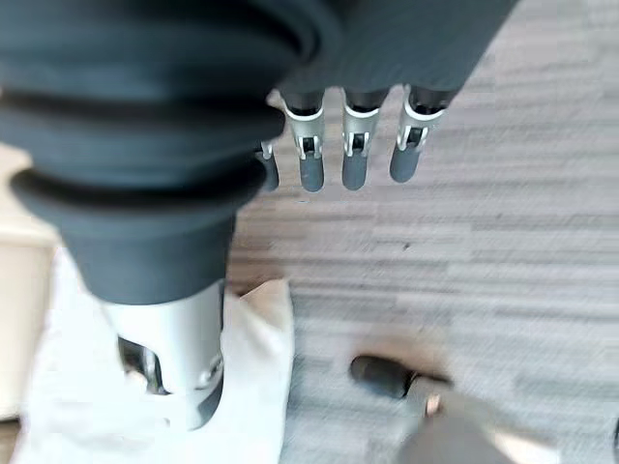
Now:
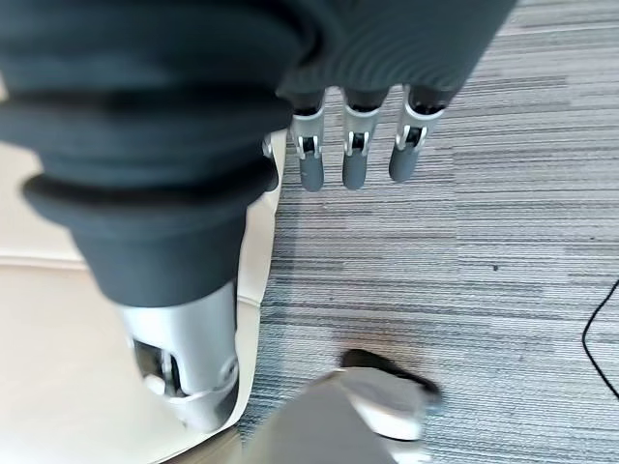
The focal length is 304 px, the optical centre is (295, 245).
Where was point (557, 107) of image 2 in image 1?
[476, 87]
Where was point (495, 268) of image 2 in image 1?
[403, 245]
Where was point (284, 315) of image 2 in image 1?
hidden
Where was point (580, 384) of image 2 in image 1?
[474, 354]
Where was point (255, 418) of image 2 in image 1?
hidden
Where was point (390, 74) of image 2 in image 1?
on the gripper
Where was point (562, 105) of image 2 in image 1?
[480, 85]
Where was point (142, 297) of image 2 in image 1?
on the gripper
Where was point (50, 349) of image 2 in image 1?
out of view
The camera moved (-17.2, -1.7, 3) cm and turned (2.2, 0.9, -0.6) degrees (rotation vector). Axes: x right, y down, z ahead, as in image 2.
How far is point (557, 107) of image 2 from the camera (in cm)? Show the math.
Match in image 1: (476, 87)
Lens distortion: small
Corrected for the turn = (476, 87) rotated by (-2.2, -0.9, 0.6) degrees = (468, 105)
Disparity in x = 468 - 557 = -89 px
Pixels from centre = 468 - 295 = 173 px
Depth = (focal length * move right - pixels from centre * move ahead) / disparity = (304 * (-17.2) - 173 * 3) / (-89) = (-5228.8 - 519) / (-89) = -5747.8 / (-89) = 64.6 cm
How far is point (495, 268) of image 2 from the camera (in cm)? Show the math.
Match in image 1: (403, 245)
Lens distortion: small
Corrected for the turn = (403, 245) rotated by (-2.2, -0.9, 0.6) degrees = (398, 258)
Disparity in x = 398 - 495 = -97 px
Pixels from centre = 398 - 295 = 103 px
Depth = (focal length * move right - pixels from centre * move ahead) / disparity = (304 * (-17.2) - 103 * 3) / (-97) = (-5228.8 - 309) / (-97) = -5537.8 / (-97) = 57.1 cm
